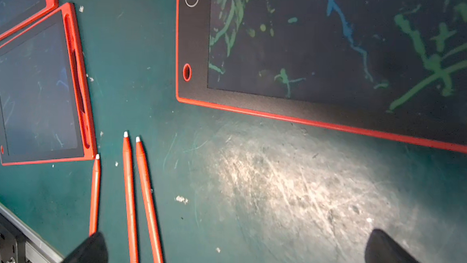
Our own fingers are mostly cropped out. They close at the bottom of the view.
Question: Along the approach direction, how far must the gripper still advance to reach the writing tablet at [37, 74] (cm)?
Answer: 22.2 cm

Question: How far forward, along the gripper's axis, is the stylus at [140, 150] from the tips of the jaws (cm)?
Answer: 11.9 cm

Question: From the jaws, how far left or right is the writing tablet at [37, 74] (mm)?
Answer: left 224 mm

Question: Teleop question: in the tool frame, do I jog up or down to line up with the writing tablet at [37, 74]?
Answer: down

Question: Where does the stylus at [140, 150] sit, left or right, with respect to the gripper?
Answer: left

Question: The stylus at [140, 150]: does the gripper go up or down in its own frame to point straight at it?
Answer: down

